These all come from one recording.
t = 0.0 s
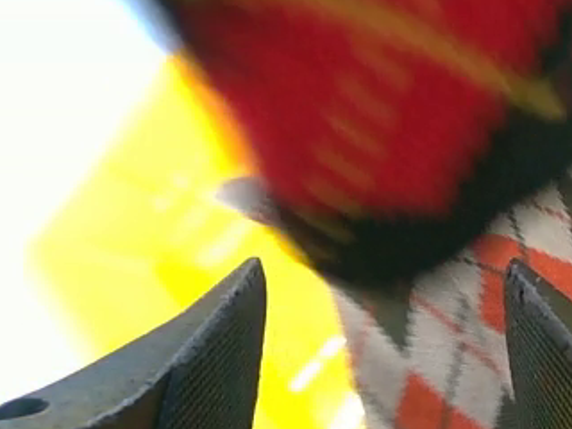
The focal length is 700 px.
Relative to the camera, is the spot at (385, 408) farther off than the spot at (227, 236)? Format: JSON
{"result": false}
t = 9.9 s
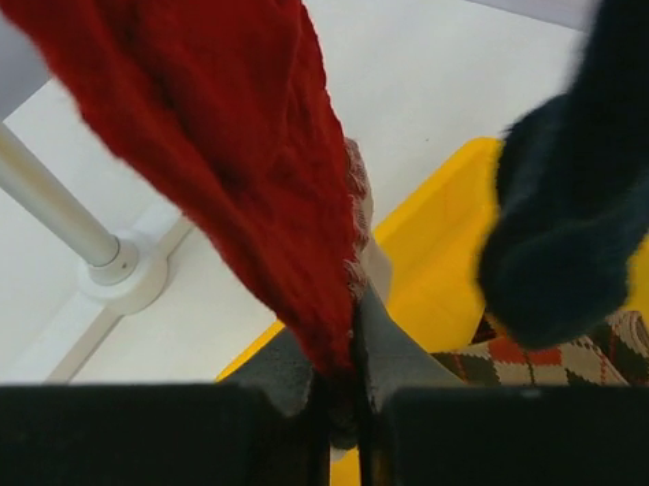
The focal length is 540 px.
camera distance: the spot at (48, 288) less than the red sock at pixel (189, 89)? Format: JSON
{"result": false}
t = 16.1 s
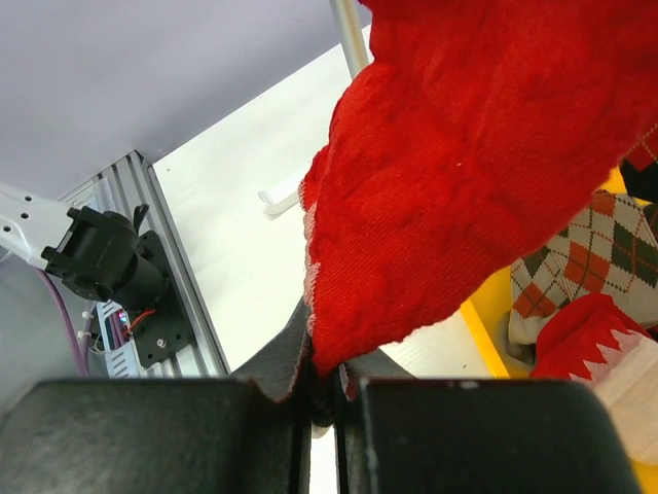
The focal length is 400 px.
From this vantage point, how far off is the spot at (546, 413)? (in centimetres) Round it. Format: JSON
{"result_cm": 3}
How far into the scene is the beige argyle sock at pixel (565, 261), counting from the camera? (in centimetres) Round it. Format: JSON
{"result_cm": 35}
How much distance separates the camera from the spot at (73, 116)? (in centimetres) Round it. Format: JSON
{"result_cm": 63}
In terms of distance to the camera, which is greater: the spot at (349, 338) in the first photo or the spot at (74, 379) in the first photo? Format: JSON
{"result": "spot at (349, 338) in the first photo"}
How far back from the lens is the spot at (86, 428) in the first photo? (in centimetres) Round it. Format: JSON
{"result_cm": 7}
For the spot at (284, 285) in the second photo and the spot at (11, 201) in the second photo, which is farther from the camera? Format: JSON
{"result": "spot at (11, 201) in the second photo"}
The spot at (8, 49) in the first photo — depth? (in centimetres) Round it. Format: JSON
{"result_cm": 37}
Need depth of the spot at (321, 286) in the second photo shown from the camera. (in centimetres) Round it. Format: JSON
{"result_cm": 9}
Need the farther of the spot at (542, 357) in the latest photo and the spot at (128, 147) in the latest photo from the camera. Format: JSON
{"result": "spot at (128, 147) in the latest photo"}
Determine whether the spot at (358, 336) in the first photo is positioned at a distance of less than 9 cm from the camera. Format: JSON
{"result": false}
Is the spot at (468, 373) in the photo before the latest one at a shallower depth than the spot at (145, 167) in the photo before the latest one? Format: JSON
{"result": false}
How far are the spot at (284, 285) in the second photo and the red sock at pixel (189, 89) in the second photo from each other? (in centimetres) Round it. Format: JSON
{"result_cm": 3}
